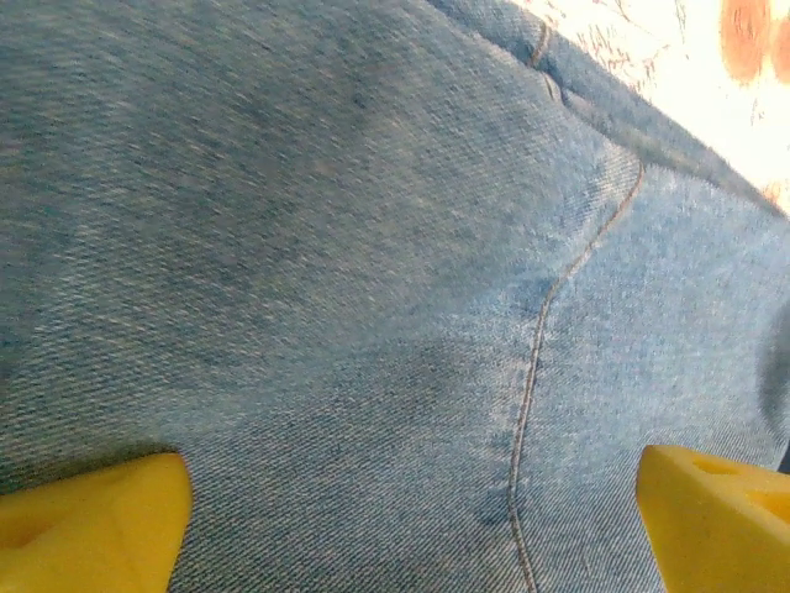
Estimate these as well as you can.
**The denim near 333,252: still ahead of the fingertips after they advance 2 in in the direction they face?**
no

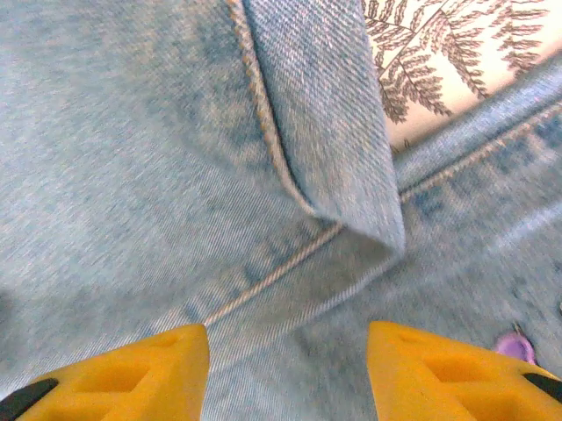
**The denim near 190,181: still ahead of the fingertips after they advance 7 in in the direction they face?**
no

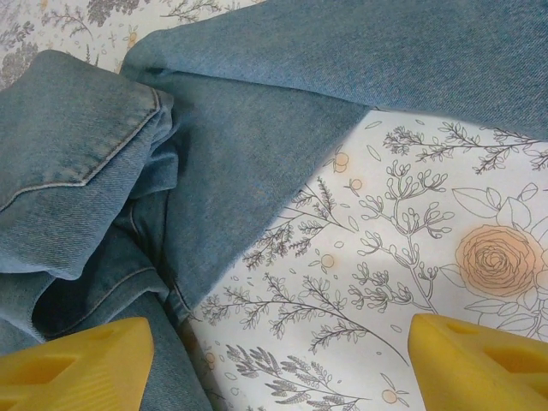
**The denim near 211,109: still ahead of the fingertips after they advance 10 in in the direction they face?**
no

